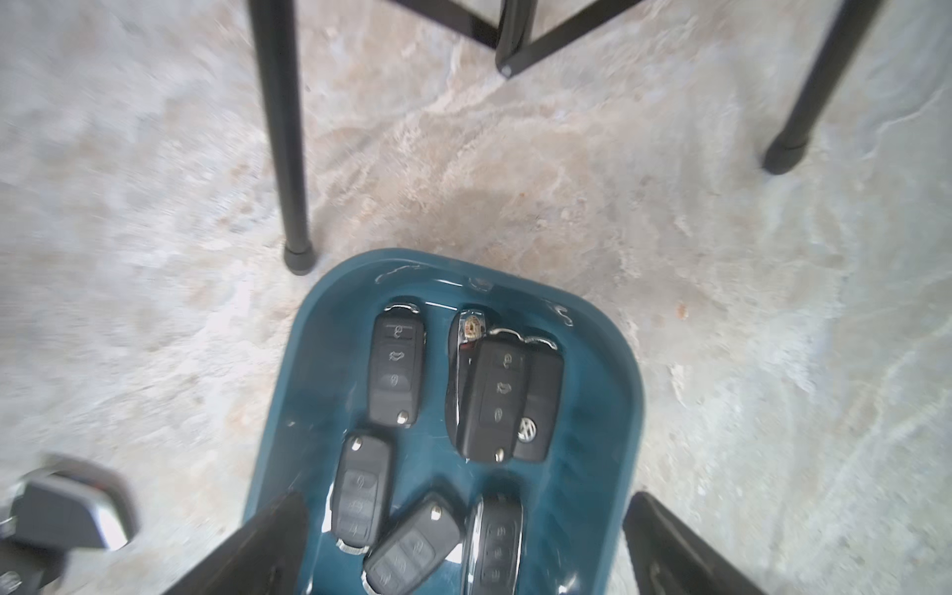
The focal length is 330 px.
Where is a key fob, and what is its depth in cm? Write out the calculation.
Pixel: (424, 536)
Edges: (391, 531), (432, 571)
Apparent size = √((432 − 391)² + (571 − 531)²) = 57 px
Actual size ≈ 3.4 cm
Distance = focal length × actual size ÷ apparent size = 330 × 3.4 ÷ 57 = 19.7 cm
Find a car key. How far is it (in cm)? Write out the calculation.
Pixel: (365, 467)
Edges: (351, 553), (371, 435)
Apparent size = √((371 − 351)² + (553 − 435)²) = 120 px
Actual size ≈ 7.2 cm
Distance = focal length × actual size ÷ apparent size = 330 × 7.2 ÷ 120 = 19.8 cm
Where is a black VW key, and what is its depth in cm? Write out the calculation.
Pixel: (494, 395)
Edges: (464, 391), (524, 405)
Apparent size = √((524 − 464)² + (405 − 391)²) = 62 px
Actual size ≈ 3.4 cm
Distance = focal length × actual size ÷ apparent size = 330 × 3.4 ÷ 62 = 18.1 cm
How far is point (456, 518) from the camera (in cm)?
20.6
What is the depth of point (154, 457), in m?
0.230
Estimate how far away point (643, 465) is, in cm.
21.5
